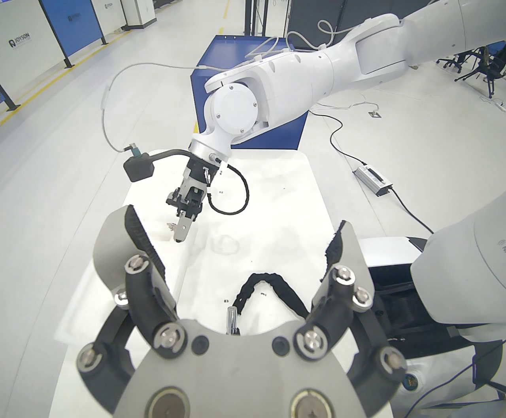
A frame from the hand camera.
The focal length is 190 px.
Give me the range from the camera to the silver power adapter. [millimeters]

1422 millimeters

